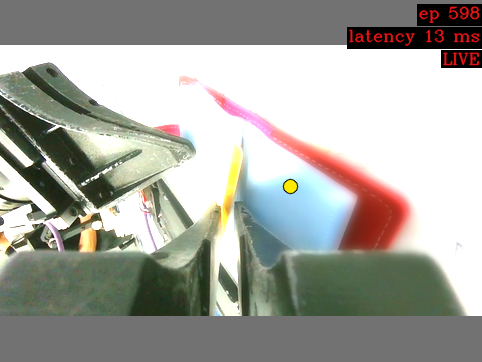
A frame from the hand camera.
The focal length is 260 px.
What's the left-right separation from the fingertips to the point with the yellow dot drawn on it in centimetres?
Right 2.6 cm
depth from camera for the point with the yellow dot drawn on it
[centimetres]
~10.4 cm
